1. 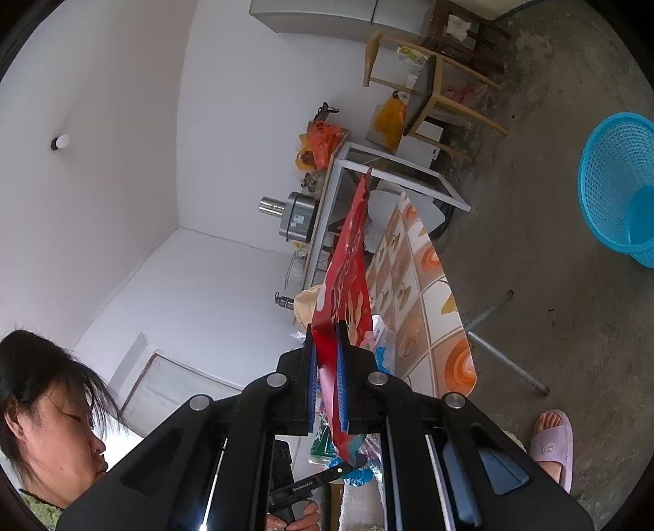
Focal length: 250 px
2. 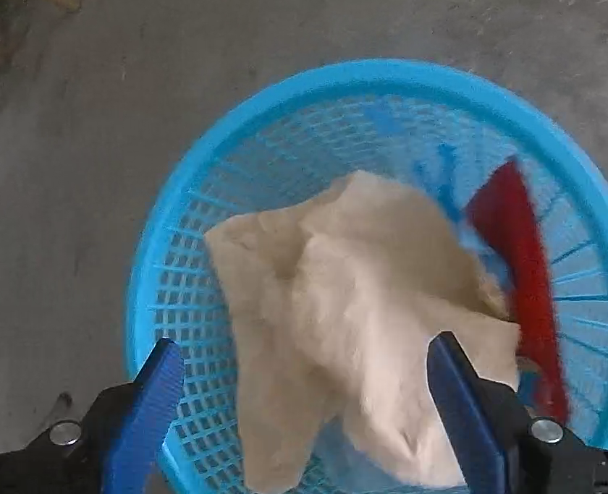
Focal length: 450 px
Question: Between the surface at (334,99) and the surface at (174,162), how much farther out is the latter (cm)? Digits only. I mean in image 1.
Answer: 57

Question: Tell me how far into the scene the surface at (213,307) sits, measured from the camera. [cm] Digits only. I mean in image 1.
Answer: 237

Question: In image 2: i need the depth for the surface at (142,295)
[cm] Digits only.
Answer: 23

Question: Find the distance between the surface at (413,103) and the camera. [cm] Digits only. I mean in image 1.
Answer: 102

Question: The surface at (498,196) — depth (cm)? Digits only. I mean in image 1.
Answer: 86

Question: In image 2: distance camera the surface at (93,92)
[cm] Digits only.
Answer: 63

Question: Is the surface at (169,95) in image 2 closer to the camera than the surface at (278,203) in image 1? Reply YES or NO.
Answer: YES

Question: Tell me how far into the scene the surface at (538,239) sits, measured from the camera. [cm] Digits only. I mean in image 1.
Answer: 57

